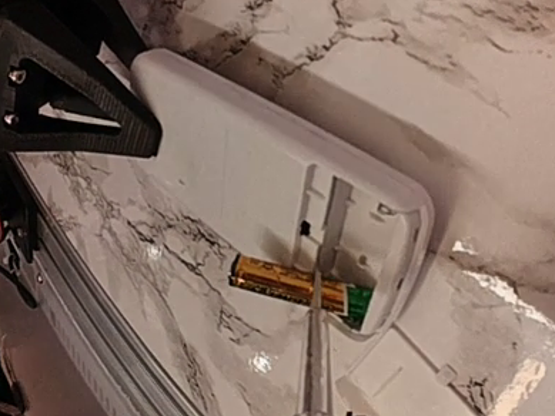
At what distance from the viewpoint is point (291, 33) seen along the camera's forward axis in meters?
0.159

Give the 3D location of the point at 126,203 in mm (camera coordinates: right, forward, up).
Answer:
(-85, 270, 3)

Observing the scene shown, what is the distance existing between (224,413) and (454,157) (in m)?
0.177

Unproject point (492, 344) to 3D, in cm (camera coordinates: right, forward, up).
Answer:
(6.0, 12.5, -3.8)

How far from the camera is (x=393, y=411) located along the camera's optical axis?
15.4 cm

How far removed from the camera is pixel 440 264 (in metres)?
0.134

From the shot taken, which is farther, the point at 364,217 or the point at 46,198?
the point at 46,198

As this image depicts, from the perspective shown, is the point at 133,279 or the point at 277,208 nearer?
the point at 277,208

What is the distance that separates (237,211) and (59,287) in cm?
30.2

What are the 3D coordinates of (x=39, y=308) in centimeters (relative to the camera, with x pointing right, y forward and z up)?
(-24.9, 46.7, -10.6)

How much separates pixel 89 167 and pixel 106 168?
0.087 ft

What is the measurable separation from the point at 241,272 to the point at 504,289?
7.6 centimetres

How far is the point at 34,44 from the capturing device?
161 mm

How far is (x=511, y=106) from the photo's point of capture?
111 millimetres

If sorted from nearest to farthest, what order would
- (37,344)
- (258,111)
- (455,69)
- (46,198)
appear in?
(455,69)
(258,111)
(46,198)
(37,344)

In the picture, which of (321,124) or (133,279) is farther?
(133,279)

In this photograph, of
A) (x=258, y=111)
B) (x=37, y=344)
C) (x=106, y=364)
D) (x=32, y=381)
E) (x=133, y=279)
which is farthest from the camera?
(x=32, y=381)

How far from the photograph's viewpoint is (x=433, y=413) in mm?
142

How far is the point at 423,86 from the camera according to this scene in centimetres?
12.8

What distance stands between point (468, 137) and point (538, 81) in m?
0.024

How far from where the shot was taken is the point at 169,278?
248 mm

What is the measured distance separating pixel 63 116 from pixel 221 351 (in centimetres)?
19.8

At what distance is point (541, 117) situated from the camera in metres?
0.106
